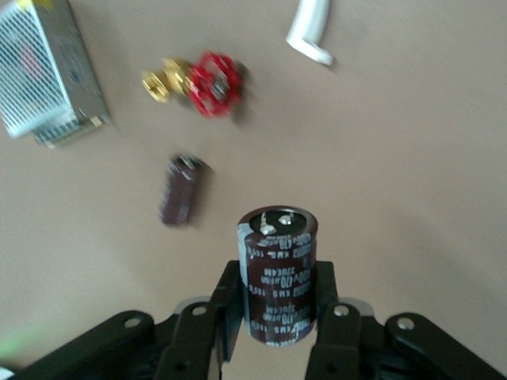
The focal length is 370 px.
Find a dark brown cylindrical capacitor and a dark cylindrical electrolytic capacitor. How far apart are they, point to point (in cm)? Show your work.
Dark brown cylindrical capacitor: at (186, 170), depth ≈ 32.4 cm
Dark cylindrical electrolytic capacitor: at (276, 236), depth ≈ 13.1 cm
Offset in the image plane ≈ 9.4 cm
Depth offset = 32.4 − 13.1 = 19.3 cm
Straight-line distance = √(offset in the image plane² + depth offset²) = √(9.4² + 19.3²) = 21.5 cm
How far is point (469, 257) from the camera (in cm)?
27.6
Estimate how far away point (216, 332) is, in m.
0.109
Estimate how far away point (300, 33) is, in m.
0.267
